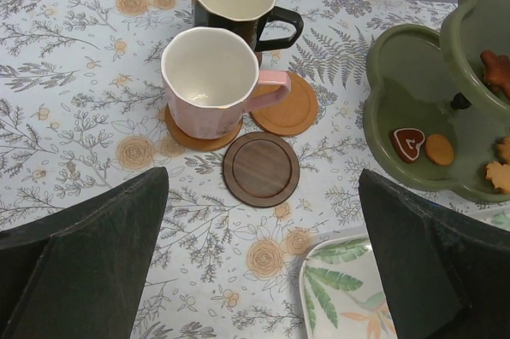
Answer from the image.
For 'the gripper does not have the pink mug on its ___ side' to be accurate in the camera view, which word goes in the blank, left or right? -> right
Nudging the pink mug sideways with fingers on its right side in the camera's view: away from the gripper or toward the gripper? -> away from the gripper
